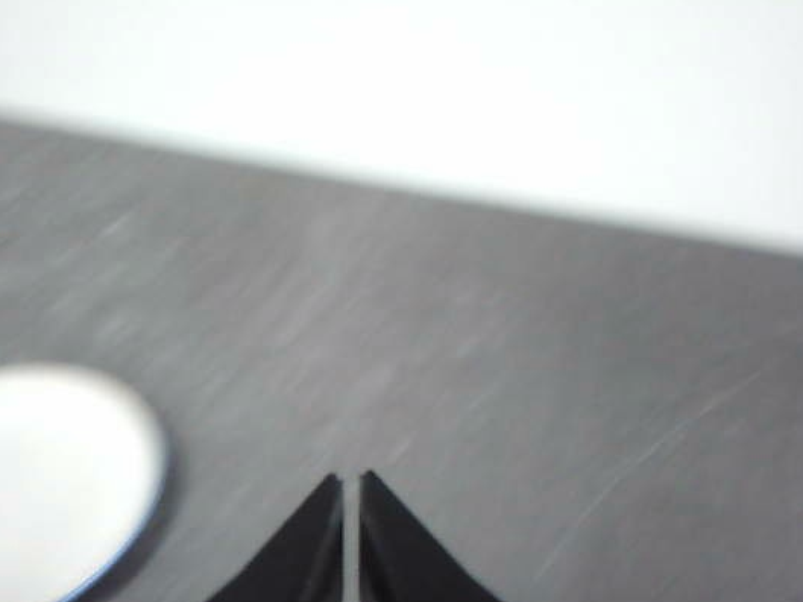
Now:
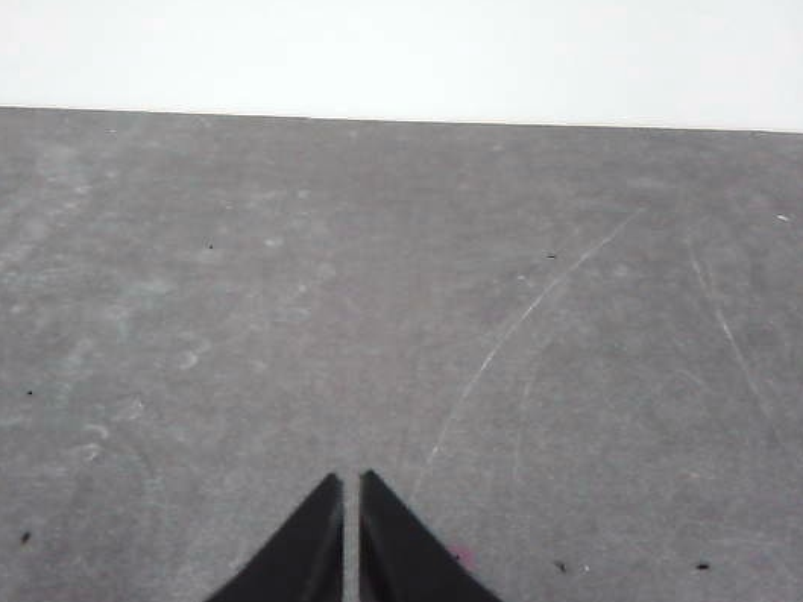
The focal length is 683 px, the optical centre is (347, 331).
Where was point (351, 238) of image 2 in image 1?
[529, 351]
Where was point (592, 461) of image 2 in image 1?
[662, 590]
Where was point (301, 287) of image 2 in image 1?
[485, 394]
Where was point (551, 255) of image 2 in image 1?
[688, 397]
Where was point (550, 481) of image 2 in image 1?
[628, 597]
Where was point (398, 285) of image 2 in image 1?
[557, 406]
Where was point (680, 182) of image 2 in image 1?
out of view
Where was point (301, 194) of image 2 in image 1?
[497, 297]
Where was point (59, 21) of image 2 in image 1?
[334, 113]
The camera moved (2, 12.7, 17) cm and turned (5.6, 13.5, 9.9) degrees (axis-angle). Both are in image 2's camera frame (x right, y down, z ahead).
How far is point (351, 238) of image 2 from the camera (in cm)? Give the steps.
In image 1: (529, 351)
Lens distortion: small
Without the rotation = (529, 351) rotated by (-5.6, -13.5, -9.9) degrees = (372, 399)
Parallax in y = 399 − 238 = 161 px
Pixels from centre = 399 − 331 = 68 px
Depth = (focal length × move down − pixels from centre × move ahead) / parallax = (683 × 12.7 − 68 × 17) / 161 = (8674.1 − 1156) / 161 = 7518.1 / 161 = 46.7 cm
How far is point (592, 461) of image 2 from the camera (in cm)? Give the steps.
In image 1: (662, 590)
Lens distortion: small
Without the rotation = (662, 590) rotated by (-5.6, -13.5, -9.9) degrees = (534, 601)
Parallax in y = 601 − 461 = 140 px
Pixels from centre = 601 − 331 = 270 px
Depth = (focal length × move down − pixels from centre × move ahead) / parallax = (683 × 12.7 − 270 × 17) / 140 = (8674.1 − 4590) / 140 = 4084.1 / 140 = 29.2 cm
